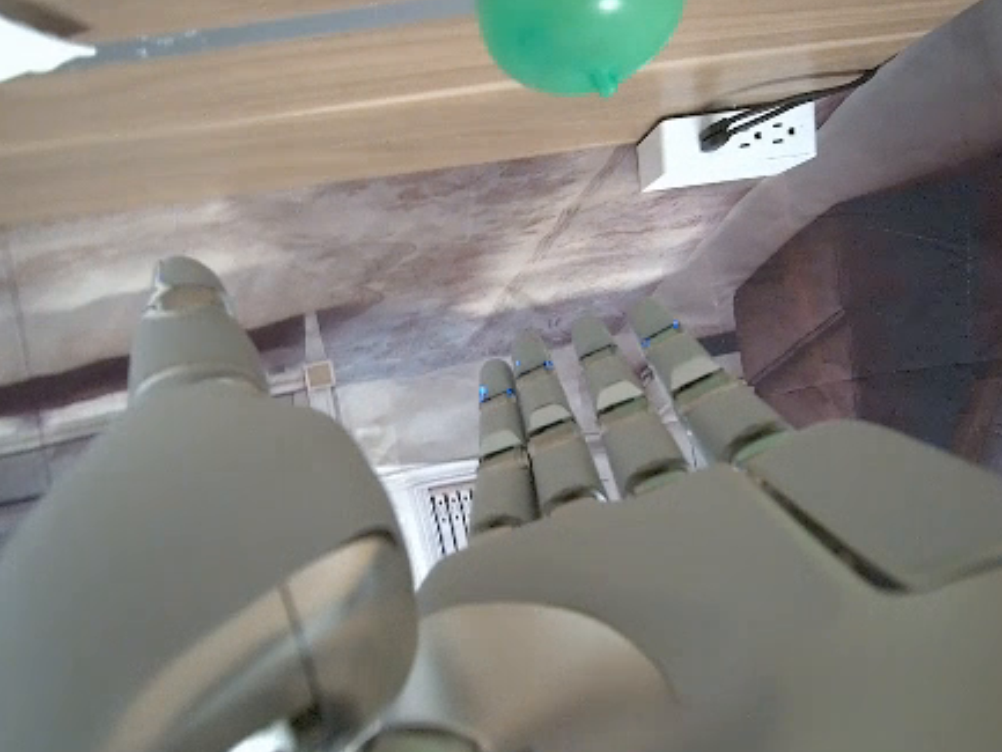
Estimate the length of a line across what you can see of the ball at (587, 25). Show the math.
True span ≈ 6.4 cm
Edge pixels: (480, 25), (676, 25)
Apparent span = 676 - 480 = 196 px
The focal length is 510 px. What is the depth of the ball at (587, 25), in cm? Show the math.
Distance = focal length · true span / apparent span = 510 · 6.4 / 196 = 16.7 cm
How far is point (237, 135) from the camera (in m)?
0.382
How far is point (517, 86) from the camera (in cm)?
36.3
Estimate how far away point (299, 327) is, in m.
0.518
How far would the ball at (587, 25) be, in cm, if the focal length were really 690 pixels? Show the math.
Distance = focal length · true span / apparent span = 690 · 6.4 / 196 = 22.5 cm
